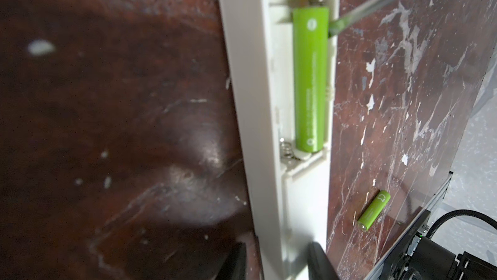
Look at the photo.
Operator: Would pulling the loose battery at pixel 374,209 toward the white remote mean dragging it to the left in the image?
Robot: yes
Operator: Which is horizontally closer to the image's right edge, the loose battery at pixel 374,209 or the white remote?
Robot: the loose battery
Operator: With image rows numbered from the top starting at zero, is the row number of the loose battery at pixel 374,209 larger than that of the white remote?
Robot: yes
